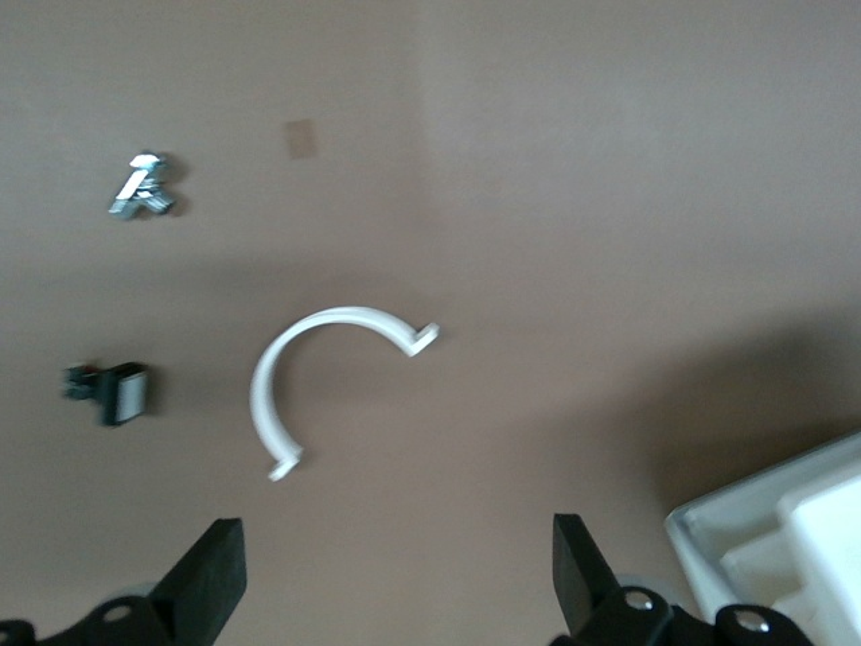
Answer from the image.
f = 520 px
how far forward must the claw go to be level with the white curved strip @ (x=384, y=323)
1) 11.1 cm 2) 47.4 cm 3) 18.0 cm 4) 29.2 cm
4)
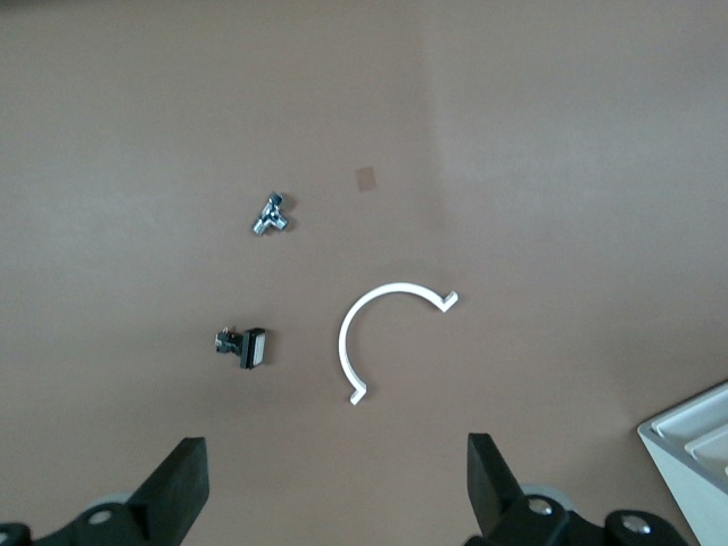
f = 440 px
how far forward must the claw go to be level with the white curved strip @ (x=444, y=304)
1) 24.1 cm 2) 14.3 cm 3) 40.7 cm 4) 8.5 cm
3)
